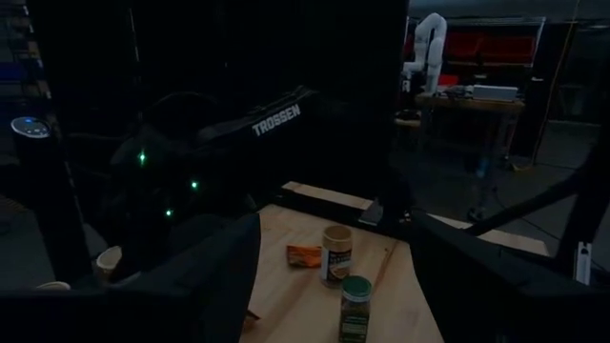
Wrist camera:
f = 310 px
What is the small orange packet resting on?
The orange packet is resting on the wooden tabletop.
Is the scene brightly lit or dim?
Dim
Compute the depth of pixel (x=393, y=324) in camera coordinates.
It's about 52.8 cm away.
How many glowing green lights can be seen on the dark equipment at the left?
Three
Which one is more in the foreground, the tan-lidded jar near (x=336, y=254) or the green-lidded jar near (x=355, y=307)?
The nearer one is the green-lidded jar.
